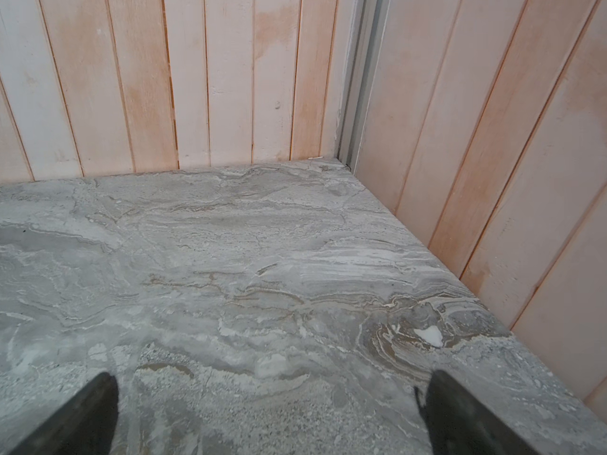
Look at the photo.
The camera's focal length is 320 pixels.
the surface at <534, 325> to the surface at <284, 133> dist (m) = 0.39
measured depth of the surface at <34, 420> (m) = 0.18
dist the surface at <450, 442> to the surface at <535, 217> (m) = 0.29
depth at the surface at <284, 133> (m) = 0.52
